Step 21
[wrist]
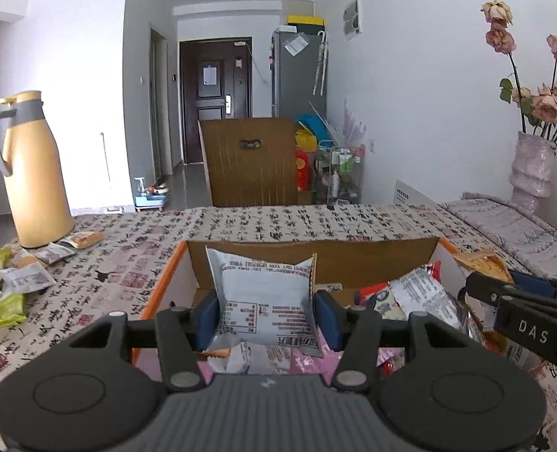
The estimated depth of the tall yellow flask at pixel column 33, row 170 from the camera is 1.2 ft.
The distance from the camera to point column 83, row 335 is 0.2 ft.
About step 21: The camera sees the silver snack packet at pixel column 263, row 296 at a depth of 0.4 ft.
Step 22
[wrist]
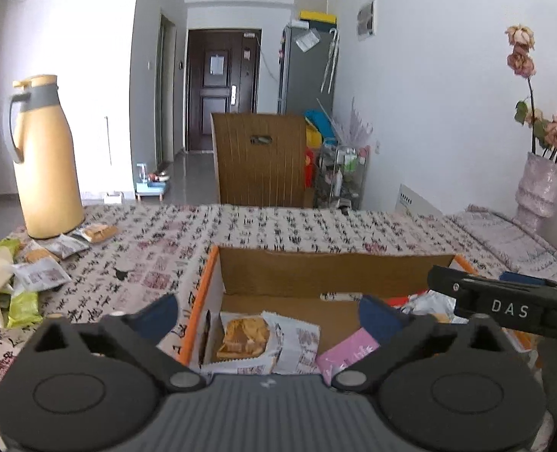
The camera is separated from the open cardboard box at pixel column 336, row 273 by 1.1 ft.
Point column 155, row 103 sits 9.5 ft from the camera.
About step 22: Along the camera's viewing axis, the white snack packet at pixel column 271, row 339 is 0.8 ft out.
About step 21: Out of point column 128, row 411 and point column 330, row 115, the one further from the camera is point column 330, row 115.
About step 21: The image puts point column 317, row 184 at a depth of 7.0 ft.
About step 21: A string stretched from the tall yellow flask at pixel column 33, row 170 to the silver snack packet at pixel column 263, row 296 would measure 1.7 ft.
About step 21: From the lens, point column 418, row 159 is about 4.2 ft away.
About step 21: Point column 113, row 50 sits 6.2 ft from the camera.
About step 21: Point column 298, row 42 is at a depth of 8.2 ft.
